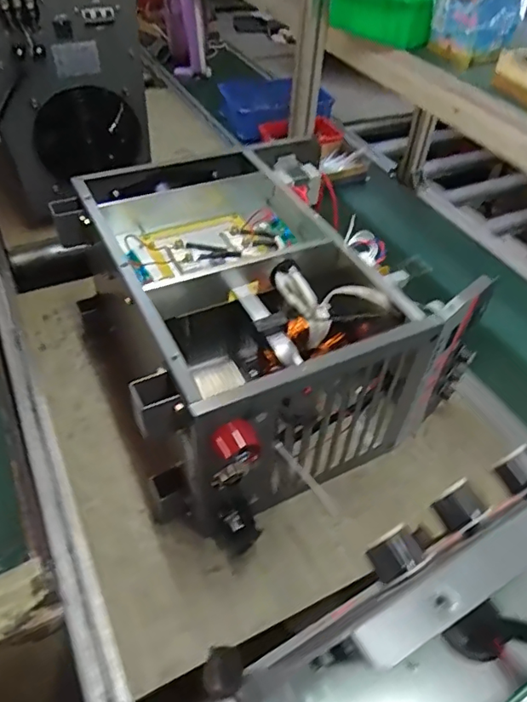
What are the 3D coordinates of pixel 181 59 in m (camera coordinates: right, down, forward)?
(-0.291, -1.040, 1.854)

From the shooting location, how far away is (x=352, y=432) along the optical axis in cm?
69.3

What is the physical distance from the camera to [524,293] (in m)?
1.340

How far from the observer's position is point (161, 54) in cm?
200.6

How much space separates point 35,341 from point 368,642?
0.849 m

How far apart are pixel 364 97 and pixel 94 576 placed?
1457 mm

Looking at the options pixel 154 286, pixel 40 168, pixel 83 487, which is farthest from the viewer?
pixel 40 168

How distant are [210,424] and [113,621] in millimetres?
273

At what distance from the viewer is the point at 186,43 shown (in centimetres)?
180.6

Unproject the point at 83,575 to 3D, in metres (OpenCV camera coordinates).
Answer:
(-0.216, 0.270, 0.636)

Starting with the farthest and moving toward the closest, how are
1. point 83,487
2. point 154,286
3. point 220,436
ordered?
point 83,487 > point 154,286 > point 220,436

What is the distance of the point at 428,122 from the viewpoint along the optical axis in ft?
4.182

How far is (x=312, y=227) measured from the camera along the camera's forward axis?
0.822 meters

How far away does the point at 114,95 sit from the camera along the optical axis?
1.027 metres

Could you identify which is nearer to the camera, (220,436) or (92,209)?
(220,436)

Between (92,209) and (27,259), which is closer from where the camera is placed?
(92,209)

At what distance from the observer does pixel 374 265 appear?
2.350 ft

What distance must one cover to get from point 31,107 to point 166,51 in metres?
1.267

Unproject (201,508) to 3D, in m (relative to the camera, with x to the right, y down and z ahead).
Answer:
(-0.075, 0.191, 0.639)

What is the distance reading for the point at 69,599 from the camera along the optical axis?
617mm

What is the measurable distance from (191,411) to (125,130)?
850 mm

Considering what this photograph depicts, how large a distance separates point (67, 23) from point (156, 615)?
949 mm

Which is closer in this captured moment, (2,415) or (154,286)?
(154,286)
